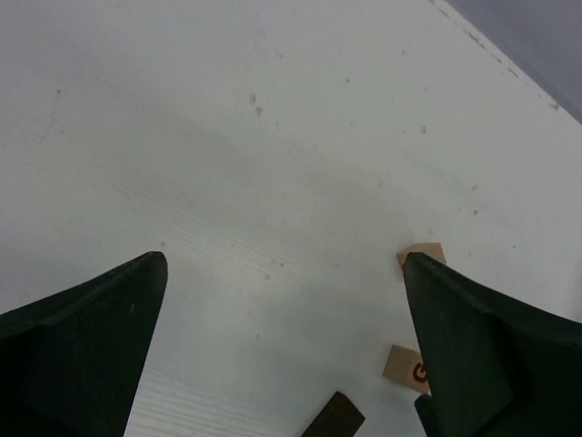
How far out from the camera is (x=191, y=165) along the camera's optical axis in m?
0.303

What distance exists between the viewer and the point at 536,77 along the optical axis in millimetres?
497

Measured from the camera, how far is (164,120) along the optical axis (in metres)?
0.298

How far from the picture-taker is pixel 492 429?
82mm

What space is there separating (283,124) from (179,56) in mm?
98

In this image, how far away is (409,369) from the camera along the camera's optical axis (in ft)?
1.098

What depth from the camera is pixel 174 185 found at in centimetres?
29.7

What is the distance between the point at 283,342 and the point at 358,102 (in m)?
0.228

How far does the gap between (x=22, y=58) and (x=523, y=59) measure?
532 mm

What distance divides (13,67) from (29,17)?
0.123 ft

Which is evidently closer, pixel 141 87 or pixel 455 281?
pixel 455 281

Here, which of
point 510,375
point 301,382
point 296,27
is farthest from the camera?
point 296,27

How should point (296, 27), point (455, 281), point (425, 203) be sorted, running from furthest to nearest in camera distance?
point (425, 203) → point (296, 27) → point (455, 281)

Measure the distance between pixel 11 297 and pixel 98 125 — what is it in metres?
0.124

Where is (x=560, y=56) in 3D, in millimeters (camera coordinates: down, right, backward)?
(-203, 337, -477)

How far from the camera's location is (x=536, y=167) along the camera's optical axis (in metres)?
0.479

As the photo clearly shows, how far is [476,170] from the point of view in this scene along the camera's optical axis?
0.433 meters

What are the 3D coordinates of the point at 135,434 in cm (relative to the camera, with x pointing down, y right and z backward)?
(14.6, -10.5, -27.0)

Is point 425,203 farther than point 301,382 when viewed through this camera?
Yes

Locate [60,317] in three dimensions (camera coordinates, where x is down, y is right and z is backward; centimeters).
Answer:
(2.2, -5.1, -8.8)

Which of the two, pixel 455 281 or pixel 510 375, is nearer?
pixel 510 375

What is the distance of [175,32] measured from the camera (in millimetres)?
308

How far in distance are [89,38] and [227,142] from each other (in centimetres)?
12.0
